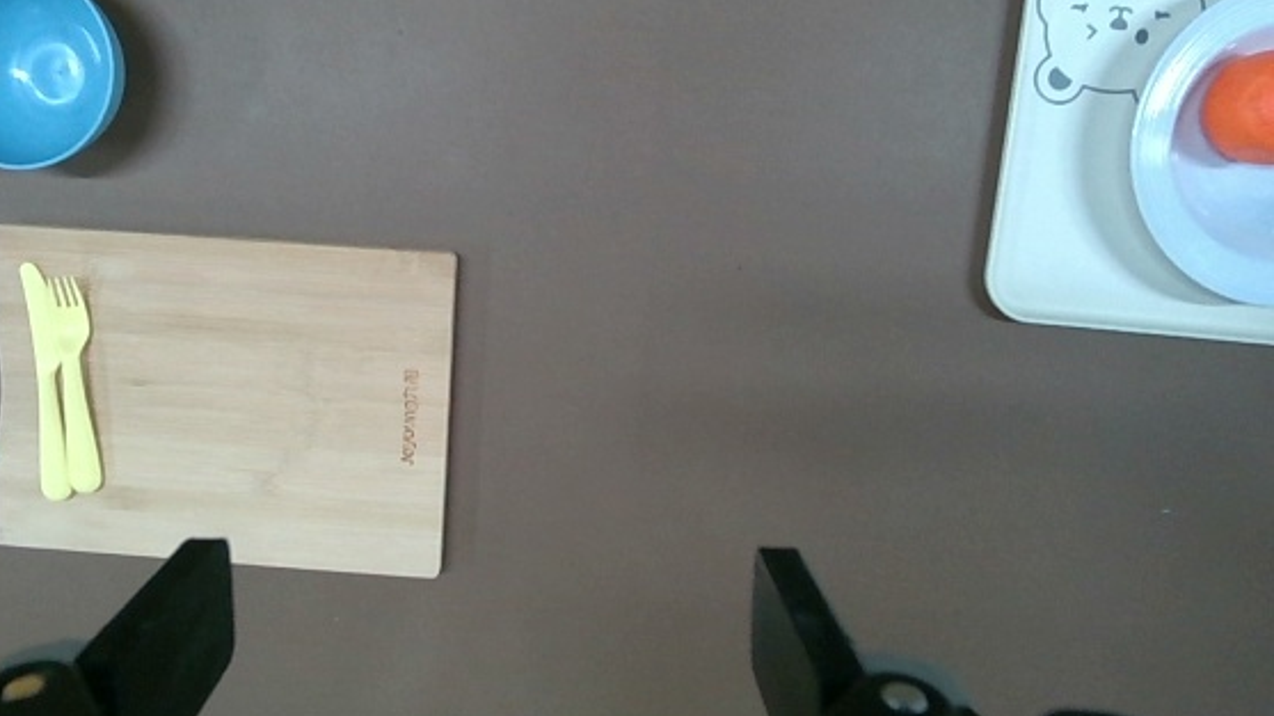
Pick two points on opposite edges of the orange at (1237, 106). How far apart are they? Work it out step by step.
True span ≈ 6.8 cm
Edge pixels: (1237, 58), (1237, 161)
Apparent span = 161 - 58 = 103 px
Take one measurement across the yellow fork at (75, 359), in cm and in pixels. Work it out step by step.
True span ≈ 15.6 cm
Edge pixels: (67, 276), (88, 490)
Apparent span = sqrt((88 - 67)^2 + (490 - 276)^2) = 215 px
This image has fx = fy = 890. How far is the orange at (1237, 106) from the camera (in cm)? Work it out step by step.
Depth = focal length * true span / apparent span = 890 * 6.8 / 103 = 58.8 cm
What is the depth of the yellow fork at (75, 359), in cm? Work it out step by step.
Depth = focal length * true span / apparent span = 890 * 15.6 / 215 = 64.6 cm
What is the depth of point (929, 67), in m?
0.613
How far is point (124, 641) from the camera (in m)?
0.116
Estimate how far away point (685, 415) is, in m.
0.642
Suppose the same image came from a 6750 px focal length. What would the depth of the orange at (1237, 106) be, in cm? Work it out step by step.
Depth = focal length * true span / apparent span = 6750 * 6.8 / 103 = 445.6 cm
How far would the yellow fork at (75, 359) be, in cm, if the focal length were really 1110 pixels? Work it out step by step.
Depth = focal length * true span / apparent span = 1110 * 15.6 / 215 = 80.5 cm
